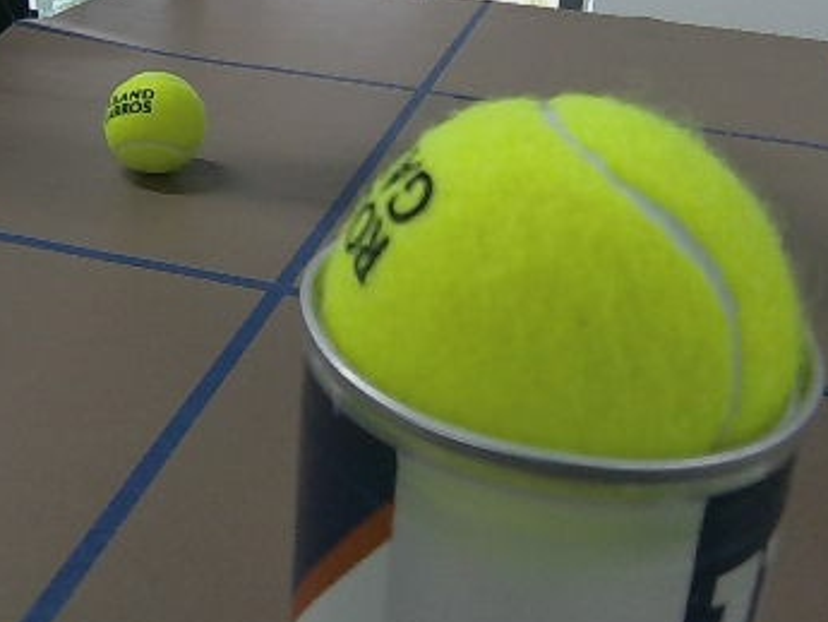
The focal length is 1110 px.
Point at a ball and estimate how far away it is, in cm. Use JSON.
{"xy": [562, 279], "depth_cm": 13.7}
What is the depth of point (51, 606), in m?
0.386
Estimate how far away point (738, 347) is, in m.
0.139
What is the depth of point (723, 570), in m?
0.143
